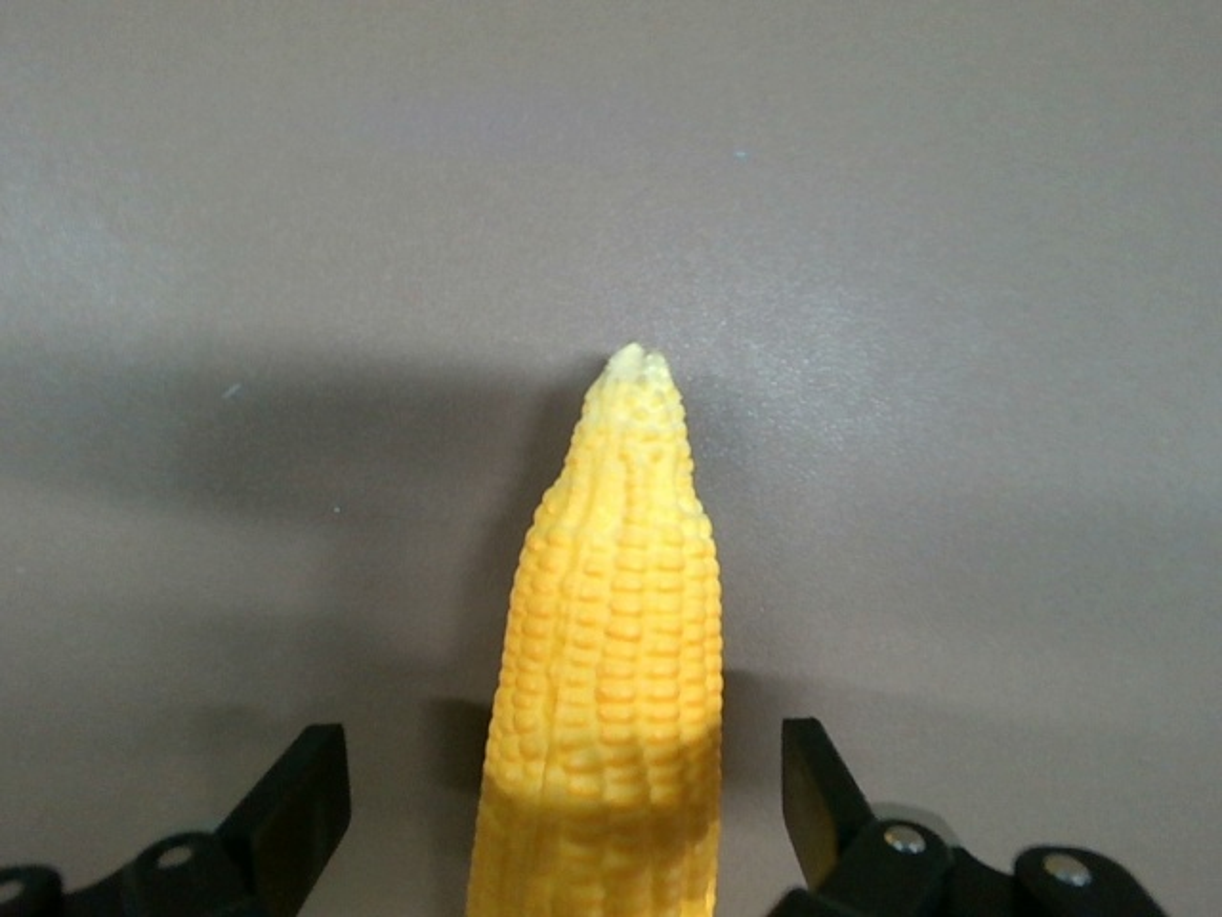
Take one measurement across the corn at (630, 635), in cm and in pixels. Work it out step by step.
Real size ≈ 4.0 cm
Edges: (506, 627), (720, 641)
Apparent size = √((720 - 506)² + (641 - 627)²) = 214 px
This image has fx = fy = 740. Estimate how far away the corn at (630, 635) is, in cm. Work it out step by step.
Distance = focal length × real size / apparent size = 740 × 4.0 / 214 = 13.8 cm
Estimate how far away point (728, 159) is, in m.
0.157
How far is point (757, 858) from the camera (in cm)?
16.9
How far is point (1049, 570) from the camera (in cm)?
16.7
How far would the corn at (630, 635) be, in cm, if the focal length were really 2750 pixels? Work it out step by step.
Distance = focal length × real size / apparent size = 2750 × 4.0 / 214 = 51.4 cm
